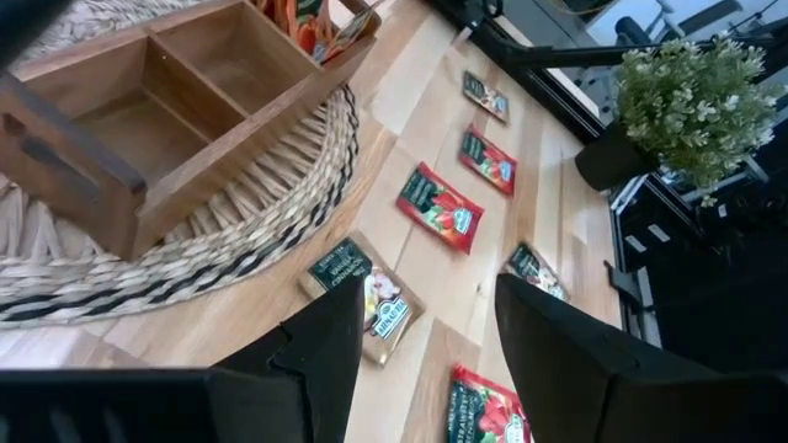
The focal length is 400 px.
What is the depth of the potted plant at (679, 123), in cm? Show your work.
True span ≈ 15.2 cm
Opposite edges: (679, 41), (680, 172)
Apparent span = sqrt((680 - 679)^2 + (172 - 41)^2) = 131 px
Depth = focal length * true span / apparent span = 400 * 15.2 / 131 = 46.4 cm
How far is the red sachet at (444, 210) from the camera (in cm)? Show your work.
True span ≈ 7.5 cm
Opposite edges: (407, 182), (474, 234)
Apparent span = sqrt((474 - 407)^2 + (234 - 182)^2) = 85 px
Depth = focal length * true span / apparent span = 400 * 7.5 / 85 = 35.3 cm
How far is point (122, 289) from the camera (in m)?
0.19
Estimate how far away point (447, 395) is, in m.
0.27
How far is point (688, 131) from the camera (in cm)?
44.4
